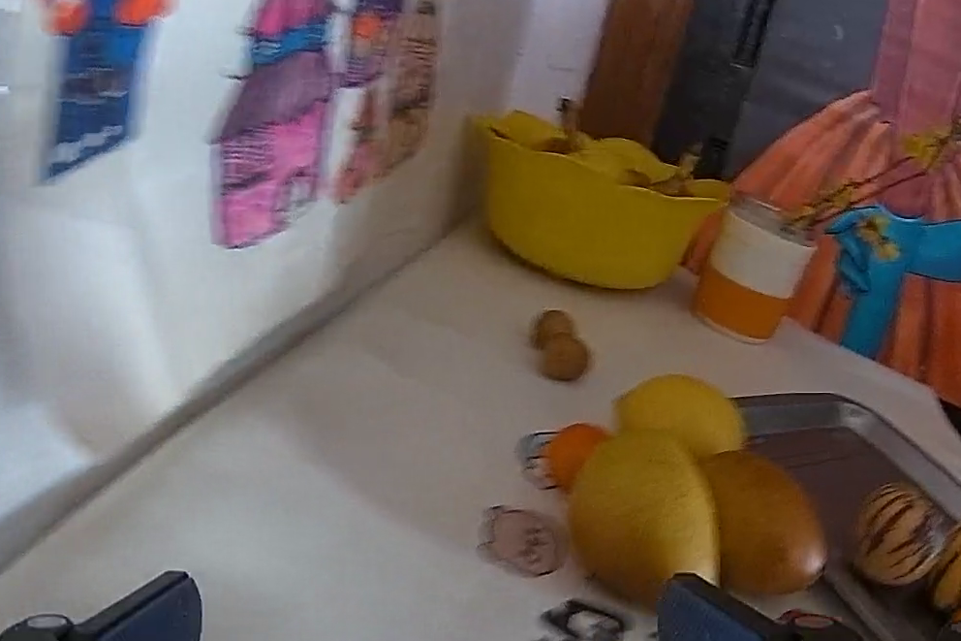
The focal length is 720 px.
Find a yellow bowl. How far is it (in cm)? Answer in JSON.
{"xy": [589, 218], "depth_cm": 48.3}
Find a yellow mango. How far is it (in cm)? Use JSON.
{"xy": [642, 524], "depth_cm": 23.4}
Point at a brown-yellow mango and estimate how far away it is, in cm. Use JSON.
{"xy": [763, 528], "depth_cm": 25.0}
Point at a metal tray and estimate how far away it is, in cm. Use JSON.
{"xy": [909, 446], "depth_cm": 40.6}
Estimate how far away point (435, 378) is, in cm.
36.0
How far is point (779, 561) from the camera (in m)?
0.249
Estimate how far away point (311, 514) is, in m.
0.249
